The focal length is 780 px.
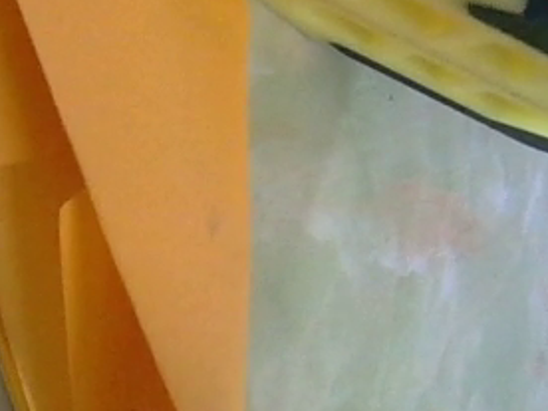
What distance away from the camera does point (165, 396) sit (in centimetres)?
8.2

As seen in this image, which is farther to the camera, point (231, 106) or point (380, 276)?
point (380, 276)

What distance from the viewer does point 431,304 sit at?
6.33 inches

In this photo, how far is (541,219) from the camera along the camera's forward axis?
226mm

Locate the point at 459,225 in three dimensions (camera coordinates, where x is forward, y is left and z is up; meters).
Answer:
(0.171, -0.040, -0.005)

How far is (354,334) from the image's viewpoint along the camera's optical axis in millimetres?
132

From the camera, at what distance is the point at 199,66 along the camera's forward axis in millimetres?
86

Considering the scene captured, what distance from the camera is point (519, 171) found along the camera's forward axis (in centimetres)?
20.6

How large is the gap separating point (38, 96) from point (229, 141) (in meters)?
0.03

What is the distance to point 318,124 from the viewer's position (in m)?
0.12

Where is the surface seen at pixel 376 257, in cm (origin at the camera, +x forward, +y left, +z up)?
(13.8, -1.8, -0.9)

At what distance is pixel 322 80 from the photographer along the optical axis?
11.8cm

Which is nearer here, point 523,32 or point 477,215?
point 523,32

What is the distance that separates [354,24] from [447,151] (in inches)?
2.87

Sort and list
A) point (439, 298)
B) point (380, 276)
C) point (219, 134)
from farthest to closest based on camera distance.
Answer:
point (439, 298) → point (380, 276) → point (219, 134)

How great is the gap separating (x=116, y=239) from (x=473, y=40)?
39 millimetres

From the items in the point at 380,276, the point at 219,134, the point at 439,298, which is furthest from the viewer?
the point at 439,298

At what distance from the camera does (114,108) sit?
0.07 m

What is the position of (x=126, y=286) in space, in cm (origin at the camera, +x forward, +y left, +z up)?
(7.7, 1.5, -0.8)

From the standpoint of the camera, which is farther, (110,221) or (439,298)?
(439,298)

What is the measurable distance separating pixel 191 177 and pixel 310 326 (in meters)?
0.04

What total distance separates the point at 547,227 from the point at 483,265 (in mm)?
56
